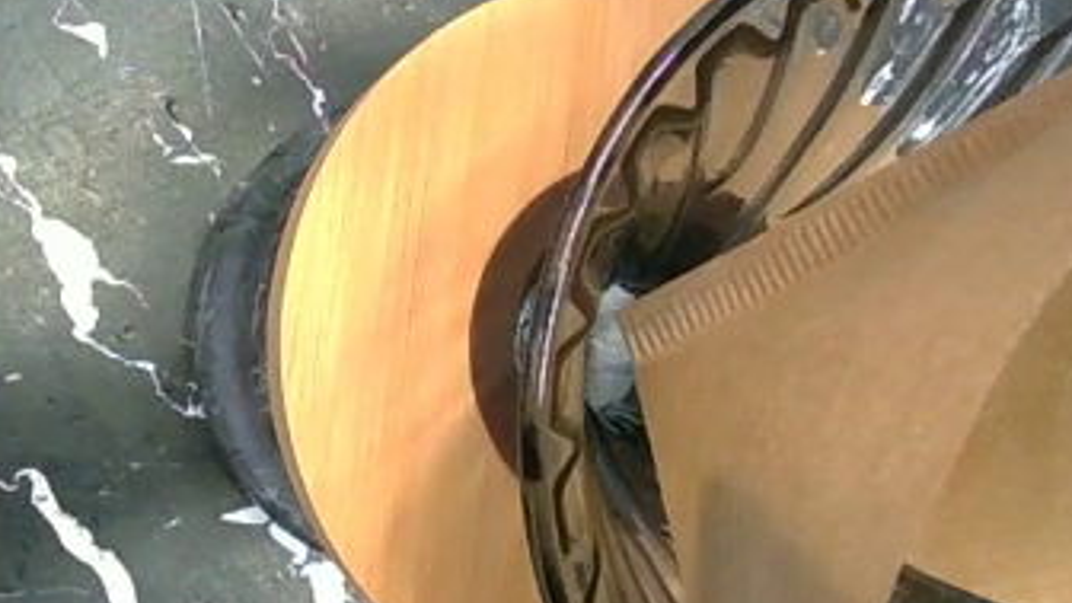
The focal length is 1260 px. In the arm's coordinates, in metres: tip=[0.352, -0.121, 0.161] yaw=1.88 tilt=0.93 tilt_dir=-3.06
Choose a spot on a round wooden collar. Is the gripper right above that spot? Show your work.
Round wooden collar: at (432, 193)
Where the gripper would land: (170, 437)
Gap right in the image ≈ 0.024 m
Gap up in the image ≈ 0.043 m
Image right, in the arm's axes = (cos(yaw), sin(yaw)) = (cos(1.88), sin(1.88)) = (-0.304, 0.953)
Image up, in the arm's axes = (-sin(yaw), cos(yaw)) = (-0.953, -0.304)
Move = gap right × image right + gap up × image up = 0.024 × (-0.304, 0.953) + 0.043 × (-0.953, -0.304) = (-0.048, 0.010) m
Target = tip + move = (0.352, -0.121) + (-0.048, 0.010) = (0.304, -0.111) m
Distance to move = √((-0.048)² + 0.010²) = 0.049 m
Lined up (within 0.02 m)? 0.049 ≥ 0.02, so no
